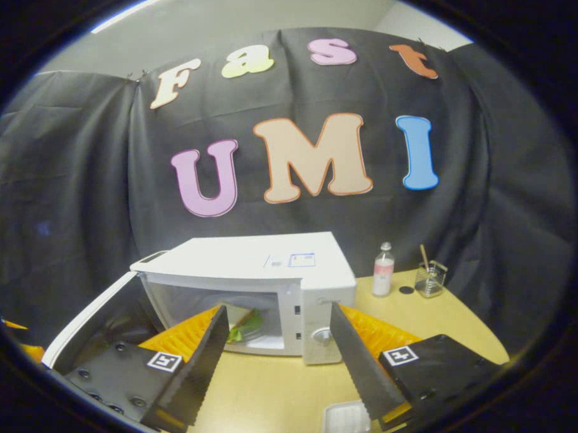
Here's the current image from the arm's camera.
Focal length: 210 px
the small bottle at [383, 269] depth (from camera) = 0.544m
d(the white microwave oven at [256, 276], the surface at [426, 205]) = 0.668m
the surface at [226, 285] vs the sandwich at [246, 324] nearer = the surface at [226, 285]
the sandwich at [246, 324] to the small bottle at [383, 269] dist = 0.423m
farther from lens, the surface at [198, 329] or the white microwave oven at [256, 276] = the white microwave oven at [256, 276]
